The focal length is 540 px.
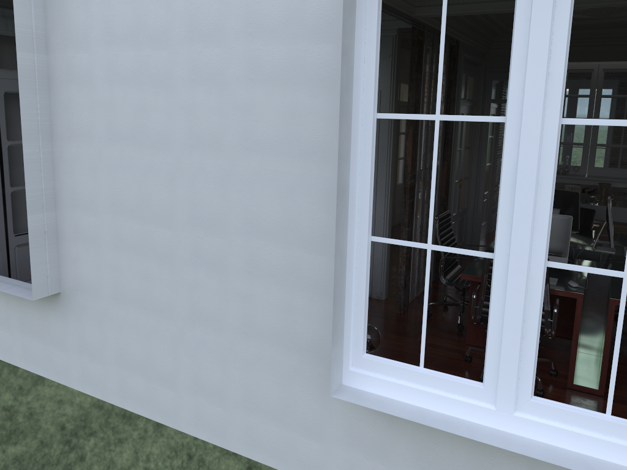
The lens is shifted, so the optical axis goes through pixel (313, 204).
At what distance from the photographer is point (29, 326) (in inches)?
157

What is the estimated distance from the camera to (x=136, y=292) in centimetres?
339

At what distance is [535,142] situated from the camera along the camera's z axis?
2.03m

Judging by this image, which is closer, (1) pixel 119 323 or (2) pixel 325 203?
(2) pixel 325 203

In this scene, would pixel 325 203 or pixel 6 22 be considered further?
pixel 6 22

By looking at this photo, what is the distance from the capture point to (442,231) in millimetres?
5170

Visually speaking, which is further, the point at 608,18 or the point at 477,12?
the point at 608,18

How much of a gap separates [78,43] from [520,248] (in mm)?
2807

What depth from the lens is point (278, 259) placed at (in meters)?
2.83

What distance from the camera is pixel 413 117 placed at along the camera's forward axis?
2.28 metres

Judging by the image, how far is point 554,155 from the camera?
2013 mm

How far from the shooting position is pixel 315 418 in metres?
2.86

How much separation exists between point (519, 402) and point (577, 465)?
0.95 feet

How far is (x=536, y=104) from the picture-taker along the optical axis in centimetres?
201

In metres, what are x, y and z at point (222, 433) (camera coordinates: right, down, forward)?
(-0.54, 1.35, 3.20)

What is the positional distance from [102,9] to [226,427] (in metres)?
2.56

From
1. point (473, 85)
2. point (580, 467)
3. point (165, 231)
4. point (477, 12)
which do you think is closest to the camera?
point (580, 467)

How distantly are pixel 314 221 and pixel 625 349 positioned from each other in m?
3.55

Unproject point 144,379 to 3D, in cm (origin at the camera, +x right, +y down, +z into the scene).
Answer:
(-108, 111, 346)

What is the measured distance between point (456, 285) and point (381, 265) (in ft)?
3.04

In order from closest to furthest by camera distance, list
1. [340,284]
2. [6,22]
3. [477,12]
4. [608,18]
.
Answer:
[340,284] → [477,12] → [6,22] → [608,18]

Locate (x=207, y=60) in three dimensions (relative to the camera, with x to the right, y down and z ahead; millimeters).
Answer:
(-559, -762, 2871)

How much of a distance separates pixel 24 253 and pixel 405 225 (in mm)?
3695
